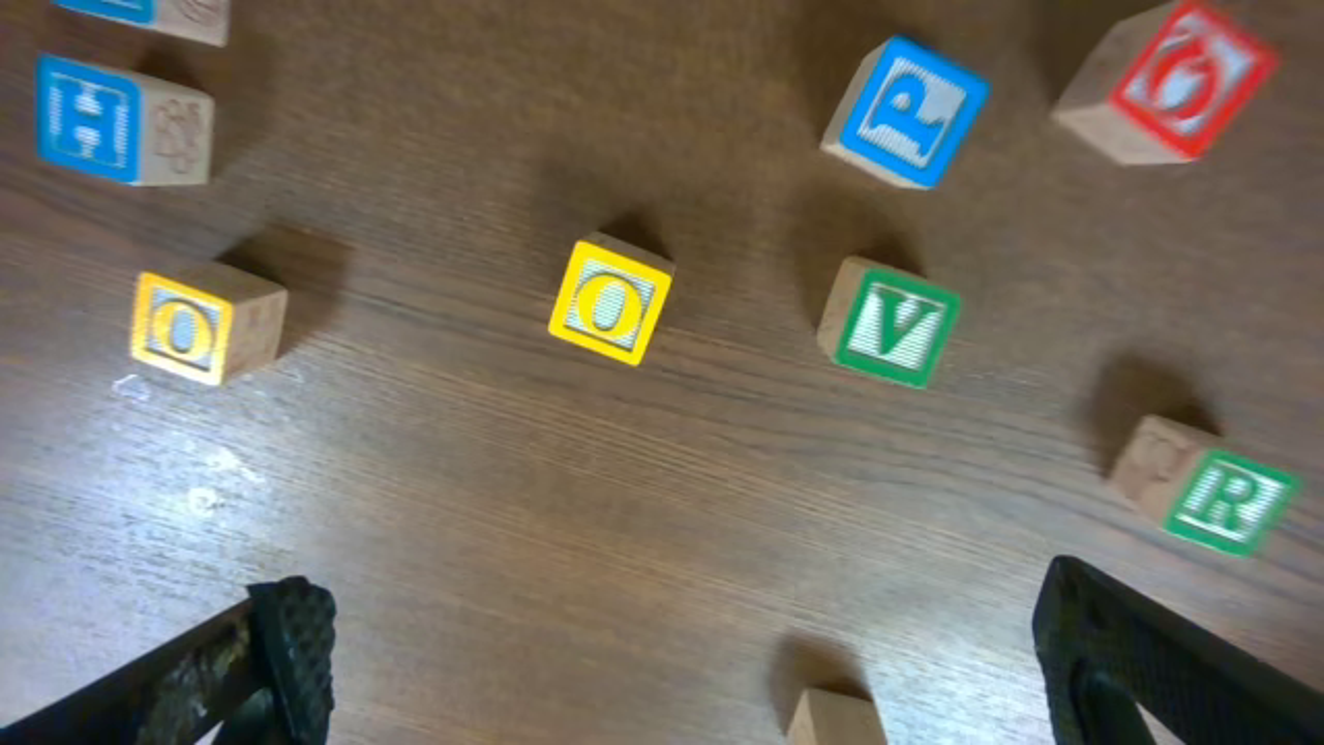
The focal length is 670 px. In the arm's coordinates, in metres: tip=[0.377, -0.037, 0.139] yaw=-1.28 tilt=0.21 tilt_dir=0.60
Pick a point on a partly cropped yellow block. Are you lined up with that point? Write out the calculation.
Partly cropped yellow block: pixel (617, 276)
Going straight down, the gripper lands at: (689, 365)
Offset right in the image ≈ -0.021 m
Offset up in the image ≈ 0.034 m
Image right, in the arm's axes = (cos(yaw), sin(yaw)) = (cos(-1.28), sin(-1.28)) = (0.287, -0.958)
Image up, in the arm's axes = (-sin(yaw), cos(yaw)) = (0.958, 0.287)
Move = offset right × image right + offset up × image up = -0.021 × (0.287, -0.958) + 0.034 × (0.958, 0.287) = (0.027, 0.030) m
Target = tip + move = (0.377, -0.037) + (0.027, 0.030) = (0.404, -0.007) m
Distance to move = √(0.027² + 0.030²) = 0.040 m
Lined up (within 0.02 m)? 0.040 ≥ 0.02, so no
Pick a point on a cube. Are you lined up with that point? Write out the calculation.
Cube: pixel (913, 102)
Going straight down, the gripper lands at: (689, 365)
Offset right in the image ≈ 0.060 m
Offset up in the image ≈ 0.083 m
Image right, in the arm's axes = (cos(yaw), sin(yaw)) = (cos(-1.28), sin(-1.28)) = (0.287, -0.958)
Image up, in the arm's axes = (-sin(yaw), cos(yaw)) = (0.958, 0.287)
Move = offset right × image right + offset up × image up = 0.060 × (0.287, -0.958) + 0.083 × (0.958, 0.287) = (0.097, -0.034) m
Target = tip + move = (0.377, -0.037) + (0.097, -0.034) = (0.474, -0.071) m
Distance to move = √(0.097² + (-0.034)²) = 0.103 m
Lined up (within 0.02 m)? 0.103 ≥ 0.02, so no
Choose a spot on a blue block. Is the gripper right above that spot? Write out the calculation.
Blue block: pixel (89, 100)
Going straight down, the gripper lands at: (689, 365)
Offset right in the image ≈ -0.176 m
Offset up in the image ≈ 0.085 m
Image right, in the arm's axes = (cos(yaw), sin(yaw)) = (cos(-1.28), sin(-1.28)) = (0.287, -0.958)
Image up, in the arm's axes = (-sin(yaw), cos(yaw)) = (0.958, 0.287)
Move = offset right × image right + offset up × image up = -0.176 × (0.287, -0.958) + 0.085 × (0.958, 0.287) = (0.031, 0.193) m
Target = tip + move = (0.377, -0.037) + (0.031, 0.193) = (0.408, 0.156) m
Distance to move = √(0.031² + 0.193²) = 0.195 m
Lined up (within 0.02 m)? 0.195 ≥ 0.02, so no
